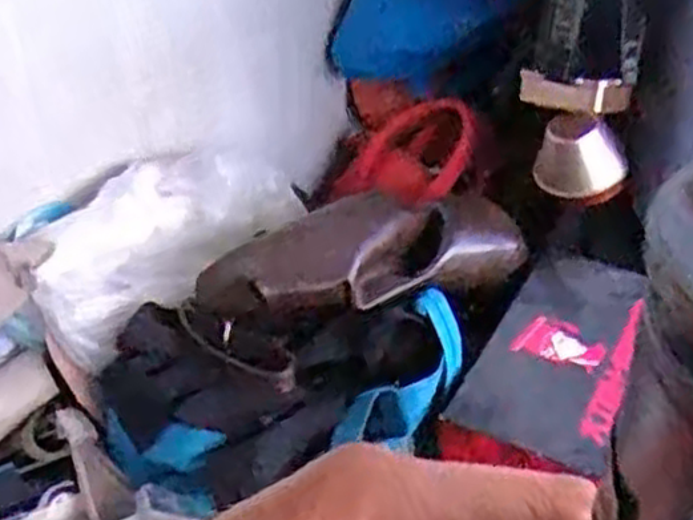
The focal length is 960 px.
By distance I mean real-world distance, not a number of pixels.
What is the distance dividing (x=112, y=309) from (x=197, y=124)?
210mm

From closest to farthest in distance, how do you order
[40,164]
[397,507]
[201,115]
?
[397,507]
[40,164]
[201,115]

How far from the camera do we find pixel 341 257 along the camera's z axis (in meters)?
0.603

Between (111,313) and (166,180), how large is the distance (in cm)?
11.8

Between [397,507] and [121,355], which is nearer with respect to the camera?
[397,507]

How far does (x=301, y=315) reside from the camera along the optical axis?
61.5 cm

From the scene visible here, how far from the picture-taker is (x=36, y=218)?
0.707m

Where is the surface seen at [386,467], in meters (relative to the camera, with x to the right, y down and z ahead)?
(0.009, 0.045, 0.206)

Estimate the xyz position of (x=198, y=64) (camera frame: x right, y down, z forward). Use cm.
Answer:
(-12.4, -16.4, 80.5)

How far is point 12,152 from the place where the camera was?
68.7 cm

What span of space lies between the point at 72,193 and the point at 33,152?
41mm

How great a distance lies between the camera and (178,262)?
69.9 cm

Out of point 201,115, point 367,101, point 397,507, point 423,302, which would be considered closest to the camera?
point 397,507

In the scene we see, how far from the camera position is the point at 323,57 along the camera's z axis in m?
0.882

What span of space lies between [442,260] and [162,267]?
0.205 m

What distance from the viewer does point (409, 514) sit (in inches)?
7.81

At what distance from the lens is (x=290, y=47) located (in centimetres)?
85.6

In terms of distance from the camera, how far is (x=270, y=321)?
0.616 metres

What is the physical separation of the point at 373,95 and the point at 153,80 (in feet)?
0.721

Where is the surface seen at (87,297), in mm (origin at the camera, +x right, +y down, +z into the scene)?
(-178, 26, 659)

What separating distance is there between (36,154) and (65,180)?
1.21 inches

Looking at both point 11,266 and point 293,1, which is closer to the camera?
point 11,266
